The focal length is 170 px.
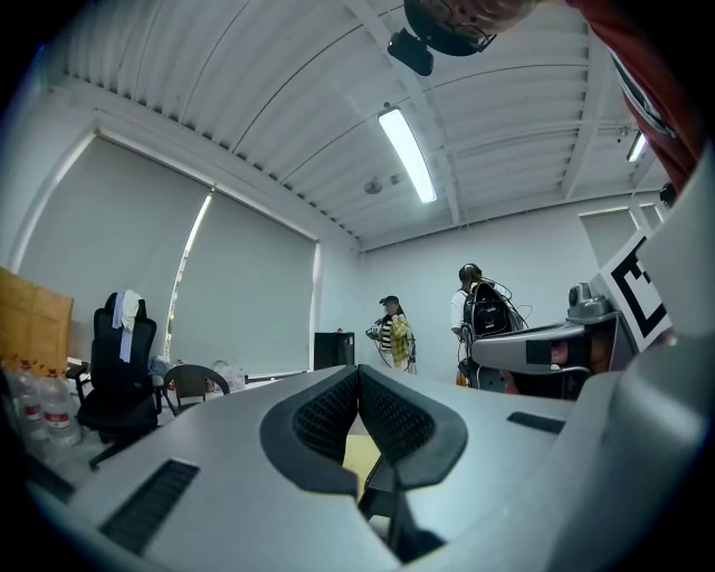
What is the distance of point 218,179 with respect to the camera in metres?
1.586

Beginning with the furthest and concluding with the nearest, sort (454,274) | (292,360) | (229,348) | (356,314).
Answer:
(356,314) > (454,274) > (292,360) > (229,348)

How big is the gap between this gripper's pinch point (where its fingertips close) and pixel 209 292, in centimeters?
229.4

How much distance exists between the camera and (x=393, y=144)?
4.343 feet

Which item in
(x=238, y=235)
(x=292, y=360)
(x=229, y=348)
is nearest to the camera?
(x=229, y=348)

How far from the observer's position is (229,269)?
1832 millimetres

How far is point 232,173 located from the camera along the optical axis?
1.697 meters

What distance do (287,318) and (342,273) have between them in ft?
4.645

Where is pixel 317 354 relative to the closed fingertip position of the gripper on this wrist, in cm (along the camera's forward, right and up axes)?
(223.4, -58.5, -98.6)

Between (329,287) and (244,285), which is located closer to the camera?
(244,285)

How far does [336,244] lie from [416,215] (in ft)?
5.379

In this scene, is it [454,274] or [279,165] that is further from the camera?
[454,274]

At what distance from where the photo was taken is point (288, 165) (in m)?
1.952

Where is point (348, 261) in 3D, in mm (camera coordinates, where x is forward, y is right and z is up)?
(3557, -194, 474)

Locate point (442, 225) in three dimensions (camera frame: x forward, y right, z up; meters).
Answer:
(2.917, 1.633, 1.128)

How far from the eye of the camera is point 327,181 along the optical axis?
226.6 centimetres

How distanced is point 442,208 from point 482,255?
1.108m

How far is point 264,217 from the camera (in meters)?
2.296

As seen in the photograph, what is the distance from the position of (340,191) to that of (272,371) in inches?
113.12

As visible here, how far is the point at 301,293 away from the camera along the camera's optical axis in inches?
105.50

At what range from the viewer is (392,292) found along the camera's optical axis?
11.038 feet

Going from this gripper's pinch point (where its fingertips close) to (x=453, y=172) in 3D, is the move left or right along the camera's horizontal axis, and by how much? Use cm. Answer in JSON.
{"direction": "right", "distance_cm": 135.5}

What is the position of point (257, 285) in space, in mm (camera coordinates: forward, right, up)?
(2115, -1361, -17)

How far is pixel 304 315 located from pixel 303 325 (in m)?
0.165

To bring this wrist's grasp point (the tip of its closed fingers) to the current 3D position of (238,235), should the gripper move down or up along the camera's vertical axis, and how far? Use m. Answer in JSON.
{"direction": "up", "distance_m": 0.718}

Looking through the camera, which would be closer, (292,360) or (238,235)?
(238,235)

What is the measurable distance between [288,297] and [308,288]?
42.6 centimetres
